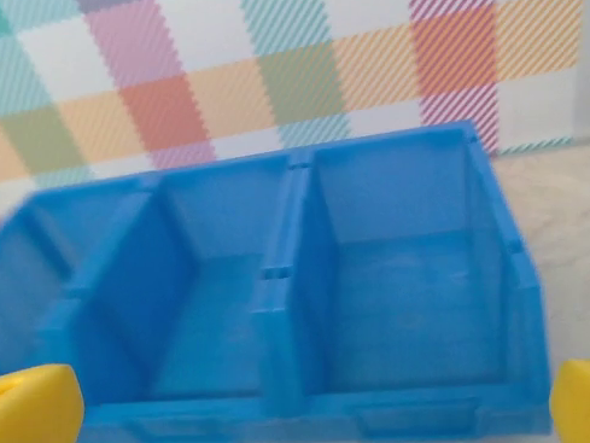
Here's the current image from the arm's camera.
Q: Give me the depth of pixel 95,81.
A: about 56.6 centimeters
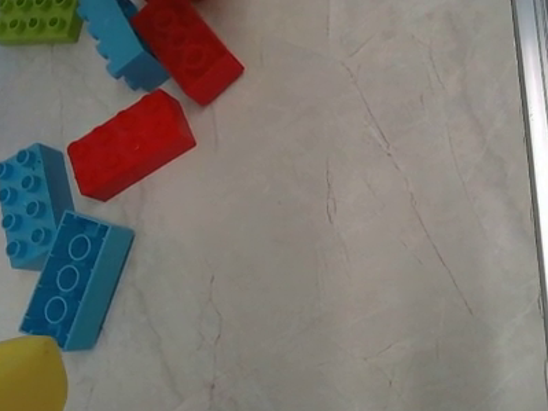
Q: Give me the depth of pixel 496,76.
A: about 24.3 centimeters
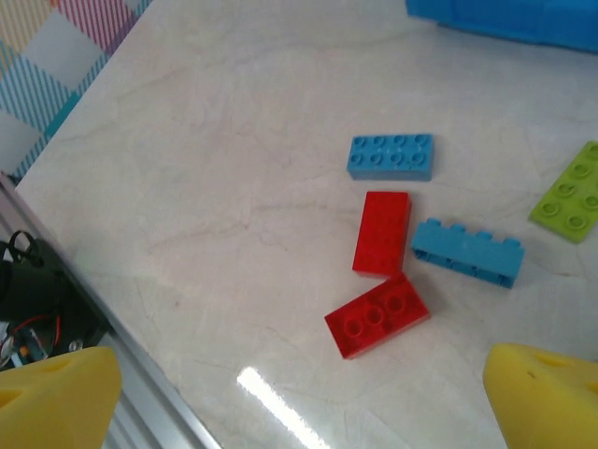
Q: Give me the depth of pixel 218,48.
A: about 46.7 centimeters
